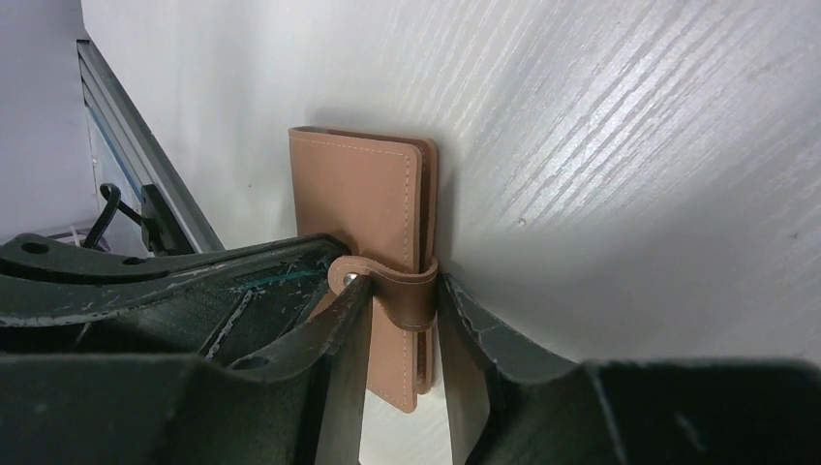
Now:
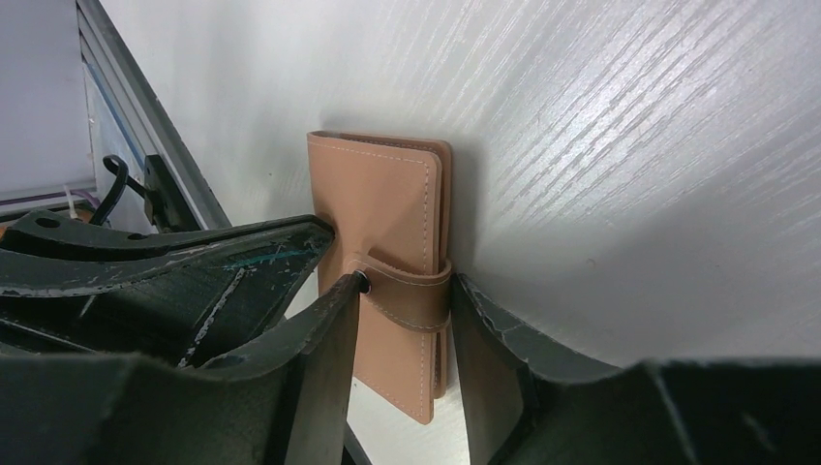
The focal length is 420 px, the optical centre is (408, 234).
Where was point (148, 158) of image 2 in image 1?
[144, 188]
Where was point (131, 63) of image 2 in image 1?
[127, 101]
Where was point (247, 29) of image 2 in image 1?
[224, 53]
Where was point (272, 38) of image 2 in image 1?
[246, 58]
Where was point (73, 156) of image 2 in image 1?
[77, 197]
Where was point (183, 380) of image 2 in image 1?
on the gripper
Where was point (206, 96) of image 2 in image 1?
[193, 121]
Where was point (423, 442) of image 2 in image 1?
[408, 436]
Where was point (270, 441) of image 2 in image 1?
on the gripper
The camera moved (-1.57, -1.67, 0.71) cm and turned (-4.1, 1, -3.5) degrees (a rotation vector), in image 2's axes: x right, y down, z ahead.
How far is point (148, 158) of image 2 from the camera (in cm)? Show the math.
In image 1: (144, 188)
Lens distortion: small
Without the rotation = (144, 188) rotated by (4.1, -1, 3.5) degrees = (135, 140)
Disparity in y = 140 - 158 = -18 px
Pixels from centre = 140 - 234 = -94 px
Depth = (focal length × move down - pixels from centre × move ahead) / disparity = (420 × (-1.67) - (-94) × 0.71) / (-18) = (-701.4 - (-66.74)) / (-18) = -634.66 / (-18) = 35.3 cm
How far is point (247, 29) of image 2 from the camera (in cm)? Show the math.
In image 1: (224, 53)
Lens distortion: small
Without the rotation = (224, 53) rotated by (4.1, -1, 3.5) degrees = (221, 3)
Disparity in x = 221 - 247 = -26 px
Pixels from centre = 221 - 408 = -187 px
Depth = (focal length × move right - pixels from centre × move ahead) / disparity = (420 × (-1.57) - (-187) × 0.71) / (-26) = (-659.4 - (-132.77)) / (-26) = -526.63 / (-26) = 20.3 cm
